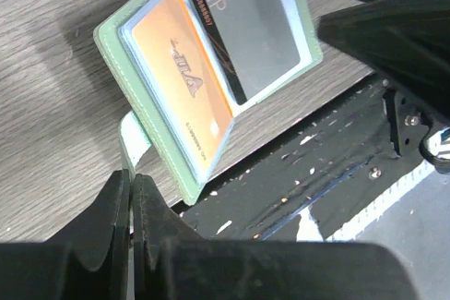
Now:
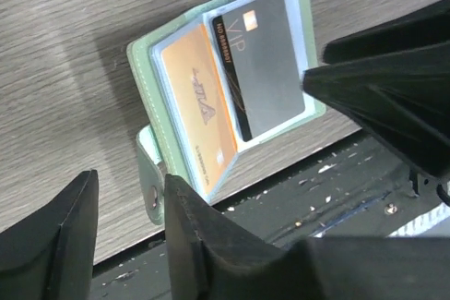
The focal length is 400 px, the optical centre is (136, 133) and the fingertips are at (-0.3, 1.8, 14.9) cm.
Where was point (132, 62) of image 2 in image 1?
[101, 48]
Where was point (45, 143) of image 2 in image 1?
[2, 147]
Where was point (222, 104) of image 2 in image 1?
[210, 72]
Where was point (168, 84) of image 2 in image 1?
[144, 64]
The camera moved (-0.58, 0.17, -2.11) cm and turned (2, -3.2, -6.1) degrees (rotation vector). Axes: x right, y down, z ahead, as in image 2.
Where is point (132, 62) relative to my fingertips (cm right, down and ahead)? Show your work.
In image 1: (101, 48)
Lens distortion: small
Without the rotation = (101, 48) rotated by (-2, 3.2, 6.1) degrees = (132, 61)
Disparity in y = 61 − 62 = -1 px, too small to triangulate
Depth by eye ≈ 18.7 cm
Right of the camera = (x − centre x) × depth ÷ focal length = (132 − 136) × 18.7 ÷ 400 = -0.2 cm
Down from the camera = (y − centre y) × depth ÷ focal length = (62 − 133) × 18.7 ÷ 400 = -3.3 cm
From the fingertips = (right, down, depth) − fingertips = (-0.2, -3.3, 18.7) − (-0.3, 1.8, 14.9) = (0.1, -5.1, 3.8) cm
Between the fingers? no
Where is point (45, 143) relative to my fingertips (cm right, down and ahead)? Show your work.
In image 1: (2, 147)
Lens distortion: small
Without the rotation = (2, 147) rotated by (-2, 3.2, 6.1) degrees = (25, 148)
Disparity in x = 25 − 45 = -20 px
Pixels from centre = 25 − 136 = -111 px
Depth = (focal length × move right − pixels from centre × move ahead) ÷ disparity = (400 × (-0.58) − (-111) × (-2.11)) ÷ (-20) = (-232 − 234.21) ÷ (-20) = -466.21 ÷ (-20) = 23.3 cm
Right of the camera = (x − centre x) × depth ÷ focal length = (45 − 136) × 23.3 ÷ 400 = -5.3 cm
Down from the camera = (y − centre y) × depth ÷ focal length = (143 − 133) × 23.3 ÷ 400 = 0.6 cm
From the fingertips = (right, down, depth) − fingertips = (-5.3, 0.6, 23.3) − (-0.3, 1.8, 14.9) = (-5.0, -1.2, 8.4) cm
Between the fingers? no
